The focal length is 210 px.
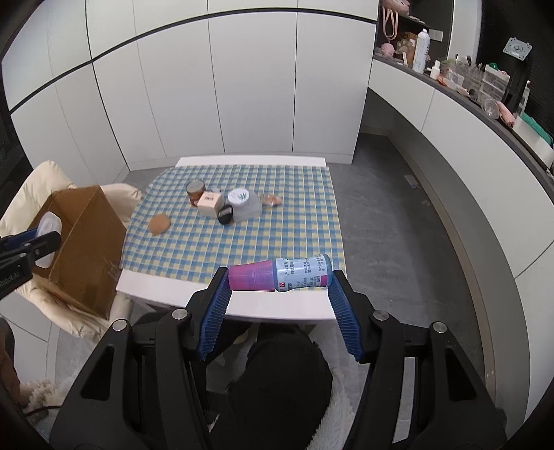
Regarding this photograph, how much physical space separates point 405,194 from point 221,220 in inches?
50.08

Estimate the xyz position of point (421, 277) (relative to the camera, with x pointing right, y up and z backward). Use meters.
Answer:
(0.736, -0.300, -0.887)

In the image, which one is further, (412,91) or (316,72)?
(316,72)

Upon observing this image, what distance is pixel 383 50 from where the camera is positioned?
91.3 centimetres

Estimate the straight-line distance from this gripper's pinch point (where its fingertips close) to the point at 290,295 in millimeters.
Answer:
313

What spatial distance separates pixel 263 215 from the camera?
0.553 m

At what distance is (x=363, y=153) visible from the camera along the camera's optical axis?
158.5 cm

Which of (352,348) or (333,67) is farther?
(333,67)

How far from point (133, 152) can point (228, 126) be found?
0.829 m

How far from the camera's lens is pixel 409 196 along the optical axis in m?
1.271

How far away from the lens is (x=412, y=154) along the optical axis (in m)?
1.458

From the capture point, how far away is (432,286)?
850mm

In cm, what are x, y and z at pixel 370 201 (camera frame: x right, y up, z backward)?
(56.9, 10.6, -122.6)

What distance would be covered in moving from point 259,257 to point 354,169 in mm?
1208

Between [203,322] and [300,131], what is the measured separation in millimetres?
1369

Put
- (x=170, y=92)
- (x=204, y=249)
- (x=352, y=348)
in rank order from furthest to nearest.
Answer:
(x=170, y=92) → (x=204, y=249) → (x=352, y=348)

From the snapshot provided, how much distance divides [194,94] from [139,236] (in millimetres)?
986

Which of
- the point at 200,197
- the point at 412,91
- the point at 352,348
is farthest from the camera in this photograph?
the point at 412,91

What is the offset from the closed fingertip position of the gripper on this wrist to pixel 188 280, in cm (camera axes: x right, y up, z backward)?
(-20.0, -9.9, -30.4)

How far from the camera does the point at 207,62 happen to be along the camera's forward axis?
0.914 metres

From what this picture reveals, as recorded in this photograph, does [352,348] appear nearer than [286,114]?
Yes

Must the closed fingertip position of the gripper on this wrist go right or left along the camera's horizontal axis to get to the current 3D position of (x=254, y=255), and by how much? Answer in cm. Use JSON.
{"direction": "left", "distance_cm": 5.5}

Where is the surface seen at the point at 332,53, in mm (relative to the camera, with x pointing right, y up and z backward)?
(295, 905, -878)

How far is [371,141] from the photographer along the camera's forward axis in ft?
5.673

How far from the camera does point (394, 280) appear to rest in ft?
2.927

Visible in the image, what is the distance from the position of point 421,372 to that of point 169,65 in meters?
1.443

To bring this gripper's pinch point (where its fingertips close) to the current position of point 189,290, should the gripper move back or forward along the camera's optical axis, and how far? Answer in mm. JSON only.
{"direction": "forward", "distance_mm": 287}
